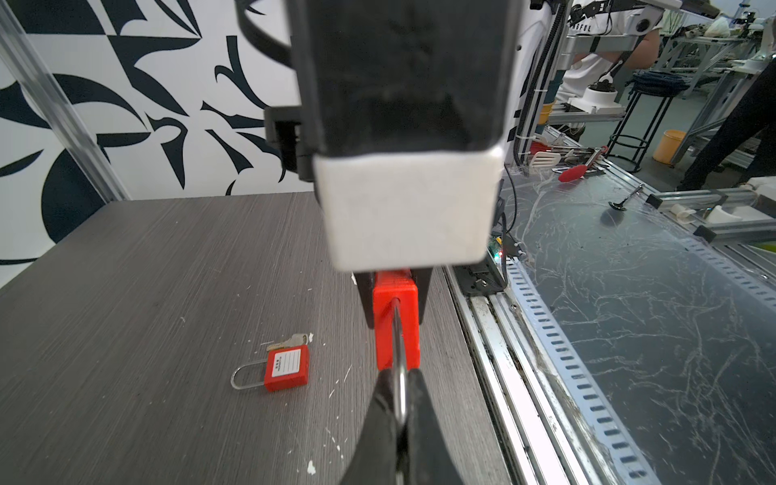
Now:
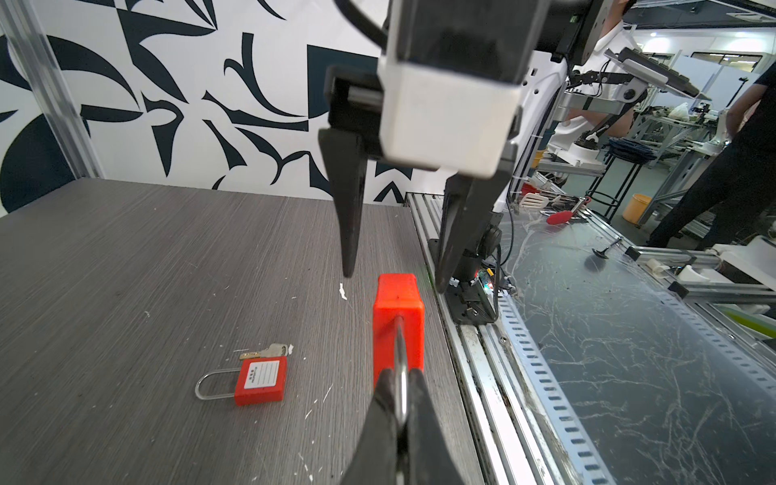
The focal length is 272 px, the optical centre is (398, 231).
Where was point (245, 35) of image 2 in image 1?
[229, 38]
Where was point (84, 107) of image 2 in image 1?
[99, 136]
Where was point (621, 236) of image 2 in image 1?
[642, 183]
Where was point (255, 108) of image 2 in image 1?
[250, 110]
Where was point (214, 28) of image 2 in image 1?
[198, 37]
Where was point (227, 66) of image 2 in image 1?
[217, 72]
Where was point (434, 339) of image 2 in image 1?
[445, 313]
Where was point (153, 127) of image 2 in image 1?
[162, 145]
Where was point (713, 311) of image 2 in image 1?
[746, 251]
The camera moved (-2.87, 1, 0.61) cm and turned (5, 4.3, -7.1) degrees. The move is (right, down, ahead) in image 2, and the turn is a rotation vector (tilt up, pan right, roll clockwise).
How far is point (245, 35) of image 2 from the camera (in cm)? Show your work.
Match in image 1: (229, 38)
Lens distortion: small, but non-square pixels can throw off triangulation
Estimated depth ~ 52.5 cm
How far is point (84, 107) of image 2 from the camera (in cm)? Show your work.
Match in image 1: (99, 136)
Lens distortion: small
Corrected for the turn = (99, 136) rotated by (-5, -4.3, 7.1) degrees = (75, 116)
Shift in x = 75 - 84 = -9 px, too small to triangulate
Estimated depth ~ 55.7 cm
